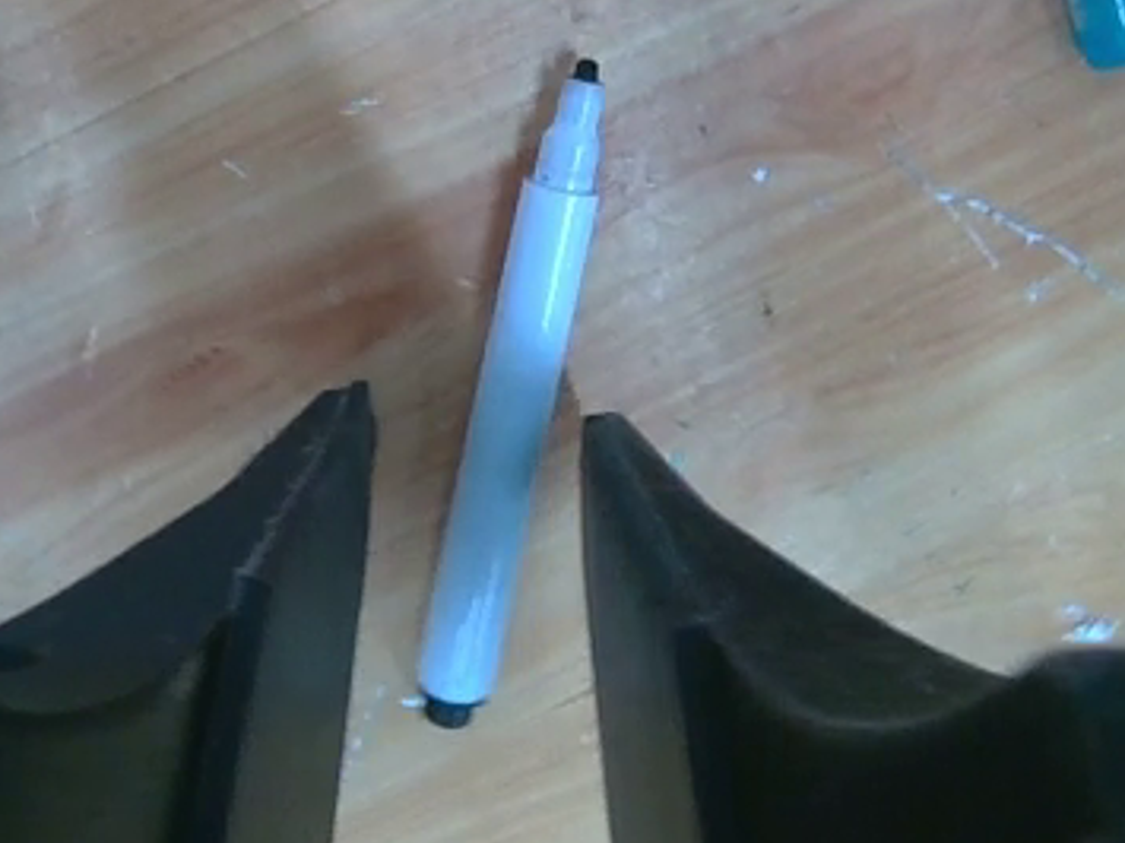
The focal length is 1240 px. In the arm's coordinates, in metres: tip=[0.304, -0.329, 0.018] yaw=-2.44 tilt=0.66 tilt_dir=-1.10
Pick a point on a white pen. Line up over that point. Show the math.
White pen: pixel (556, 213)
Going straight down, the gripper lands at: (465, 426)
Offset right in the picture ≈ 0.011 m
Offset up in the picture ≈ 0.026 m
Picture right, in the arm's axes = (cos(yaw), sin(yaw)) = (cos(-2.44), sin(-2.44)) = (-0.764, -0.645)
Picture up, in the arm's axes = (-sin(yaw), cos(yaw)) = (0.645, -0.764)
Move = offset right × picture right + offset up × picture up = 0.011 × (-0.764, -0.645) + 0.026 × (0.645, -0.764) = (0.008, -0.027) m
New position = tip + move = (0.304, -0.329) + (0.008, -0.027) = (0.312, -0.356) m
Distance to move = √(0.008² + (-0.027)²) = 0.028 m
Lined up before moving (within 0.02 m)? 0.028 ≥ 0.02, so no
